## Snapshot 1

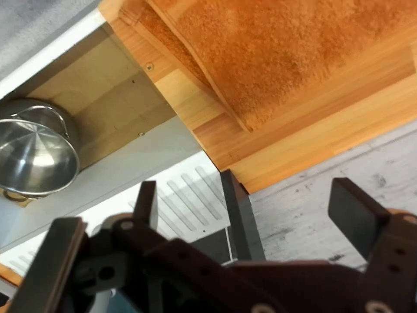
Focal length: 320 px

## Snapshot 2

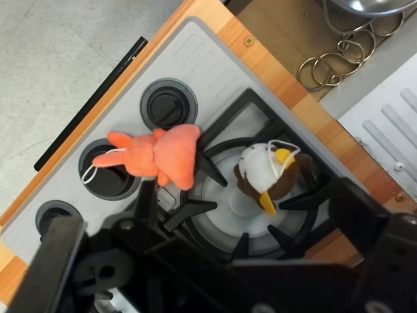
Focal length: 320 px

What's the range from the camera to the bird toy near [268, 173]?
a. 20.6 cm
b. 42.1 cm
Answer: a
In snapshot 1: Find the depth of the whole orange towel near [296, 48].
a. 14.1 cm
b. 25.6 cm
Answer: b
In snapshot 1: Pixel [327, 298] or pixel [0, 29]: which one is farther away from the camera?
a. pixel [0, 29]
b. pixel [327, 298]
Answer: a
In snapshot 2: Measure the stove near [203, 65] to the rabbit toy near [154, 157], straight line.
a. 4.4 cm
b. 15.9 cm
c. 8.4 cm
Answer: c
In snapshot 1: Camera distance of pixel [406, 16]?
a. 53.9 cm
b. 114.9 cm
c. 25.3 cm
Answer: c
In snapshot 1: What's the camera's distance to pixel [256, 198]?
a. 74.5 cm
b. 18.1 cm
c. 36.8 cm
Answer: c
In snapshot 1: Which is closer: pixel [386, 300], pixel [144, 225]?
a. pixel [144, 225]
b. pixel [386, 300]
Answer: b
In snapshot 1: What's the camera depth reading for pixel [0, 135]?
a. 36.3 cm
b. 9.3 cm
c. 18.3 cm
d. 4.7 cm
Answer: a
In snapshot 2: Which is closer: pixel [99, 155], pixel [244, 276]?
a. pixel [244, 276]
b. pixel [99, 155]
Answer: a
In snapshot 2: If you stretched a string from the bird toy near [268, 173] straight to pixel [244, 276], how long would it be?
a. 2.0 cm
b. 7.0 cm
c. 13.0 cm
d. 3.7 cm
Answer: c
